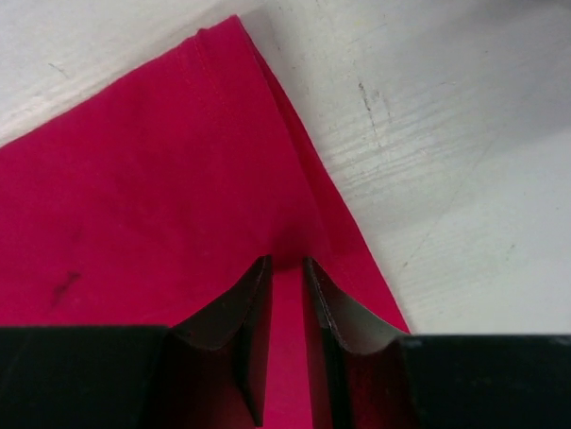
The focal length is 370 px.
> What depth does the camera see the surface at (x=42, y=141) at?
The camera is separated from the surface at (x=42, y=141) by 0.136 m.
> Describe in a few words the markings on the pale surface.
Small dark scuffs and scratches
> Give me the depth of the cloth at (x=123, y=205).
From where the picture was taken, the cloth at (x=123, y=205) is about 0.148 m away.
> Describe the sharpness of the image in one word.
Blurry
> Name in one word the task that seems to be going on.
Folding
